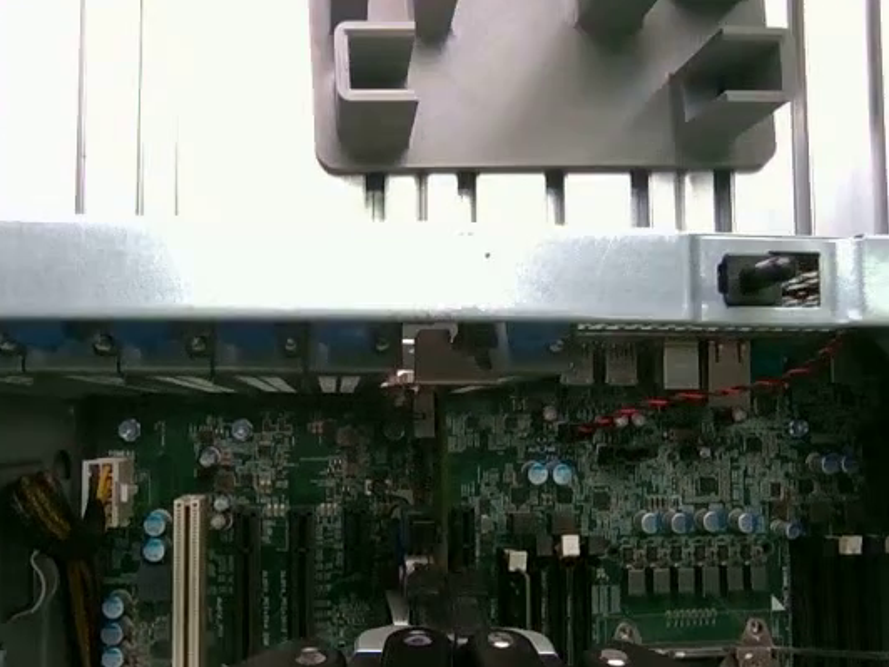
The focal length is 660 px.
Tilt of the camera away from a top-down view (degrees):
12
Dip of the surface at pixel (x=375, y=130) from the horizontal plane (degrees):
85
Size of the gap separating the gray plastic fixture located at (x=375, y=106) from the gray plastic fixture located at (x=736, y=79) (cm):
11.7
